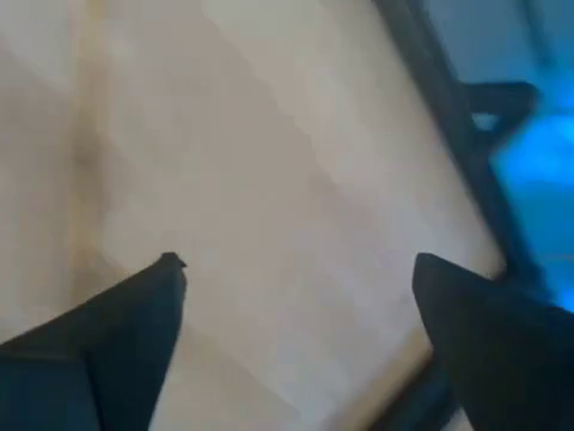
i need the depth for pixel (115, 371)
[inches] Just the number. 2.8
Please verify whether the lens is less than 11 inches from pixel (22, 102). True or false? True.
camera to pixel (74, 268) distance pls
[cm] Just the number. 22.0
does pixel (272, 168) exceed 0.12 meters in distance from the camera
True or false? True.
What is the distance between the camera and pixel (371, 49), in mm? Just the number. 287
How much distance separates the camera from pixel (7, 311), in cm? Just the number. 20.6
